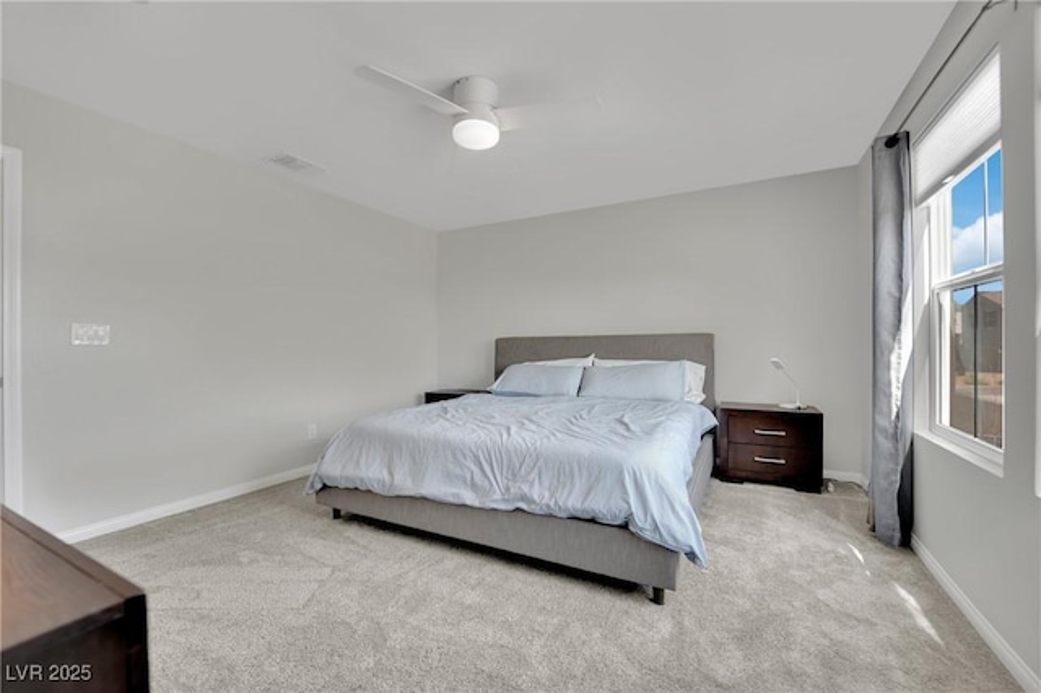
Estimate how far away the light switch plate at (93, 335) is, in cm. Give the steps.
Opposite edges: (70, 334), (110, 334)
Real size ≈ 23.0 cm
Apparent size = 110 − 70 = 40 px
Focal length ≈ 450 px
Depth = focal length × real size ÷ apparent size = 450 × 23.0 ÷ 40 = 258.8 cm
